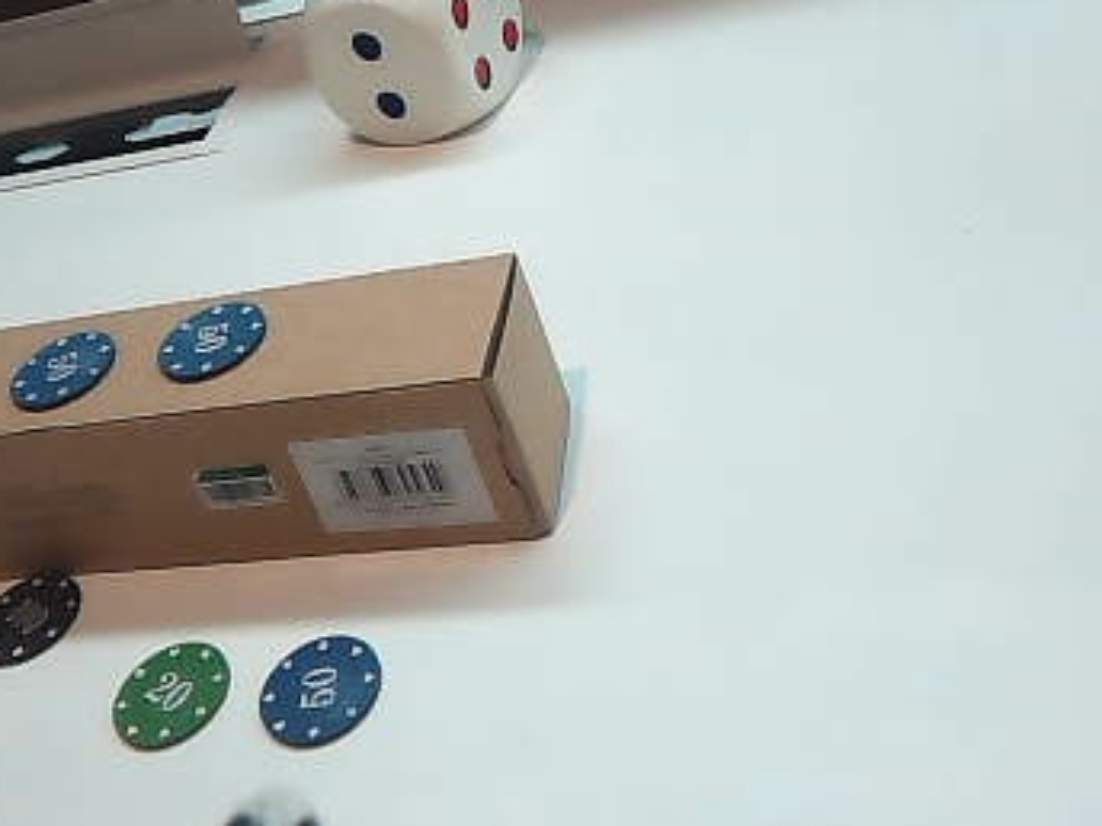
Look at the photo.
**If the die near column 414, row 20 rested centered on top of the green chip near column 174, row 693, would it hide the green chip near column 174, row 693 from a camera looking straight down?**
yes

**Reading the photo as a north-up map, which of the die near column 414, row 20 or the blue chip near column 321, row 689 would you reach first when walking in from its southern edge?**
the blue chip

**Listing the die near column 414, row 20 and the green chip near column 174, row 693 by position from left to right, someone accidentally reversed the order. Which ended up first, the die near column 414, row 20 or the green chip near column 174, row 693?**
the die

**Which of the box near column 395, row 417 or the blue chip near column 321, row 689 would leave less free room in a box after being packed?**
the box

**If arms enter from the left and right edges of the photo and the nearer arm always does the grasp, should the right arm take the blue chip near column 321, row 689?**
no

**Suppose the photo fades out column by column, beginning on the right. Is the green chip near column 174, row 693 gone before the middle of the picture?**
no

